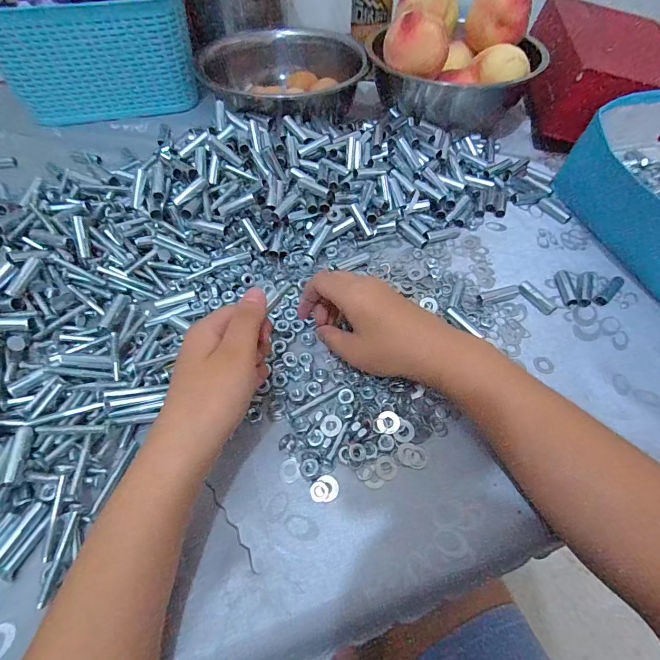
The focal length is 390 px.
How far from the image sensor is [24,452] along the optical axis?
0.270 m

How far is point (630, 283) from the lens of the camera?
390 millimetres

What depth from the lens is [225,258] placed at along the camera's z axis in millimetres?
384

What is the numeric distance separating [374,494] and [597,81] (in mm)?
515

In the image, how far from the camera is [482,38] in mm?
514

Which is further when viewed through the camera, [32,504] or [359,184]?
[359,184]

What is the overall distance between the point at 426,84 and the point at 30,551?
59.9 cm

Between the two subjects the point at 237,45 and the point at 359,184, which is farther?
the point at 237,45

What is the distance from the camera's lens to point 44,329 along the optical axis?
330 mm

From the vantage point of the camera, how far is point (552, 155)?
0.518m

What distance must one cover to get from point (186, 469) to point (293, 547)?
0.100 metres

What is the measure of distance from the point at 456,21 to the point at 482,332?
1.512ft

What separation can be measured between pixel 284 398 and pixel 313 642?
6.13 inches

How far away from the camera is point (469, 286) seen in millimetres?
381

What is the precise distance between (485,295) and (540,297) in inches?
1.97

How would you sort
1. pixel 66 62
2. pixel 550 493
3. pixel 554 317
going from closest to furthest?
pixel 550 493, pixel 554 317, pixel 66 62

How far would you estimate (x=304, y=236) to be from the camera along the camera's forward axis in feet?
1.342

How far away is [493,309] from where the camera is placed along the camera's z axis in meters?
0.365

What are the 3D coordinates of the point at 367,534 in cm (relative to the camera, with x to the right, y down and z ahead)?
(2.5, 13.5, 25.7)

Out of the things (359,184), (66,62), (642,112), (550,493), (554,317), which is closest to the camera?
(550,493)

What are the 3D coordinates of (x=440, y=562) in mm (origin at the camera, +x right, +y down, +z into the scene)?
(72, 151, 251)

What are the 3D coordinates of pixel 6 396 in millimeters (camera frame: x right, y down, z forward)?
(-249, 51, 298)
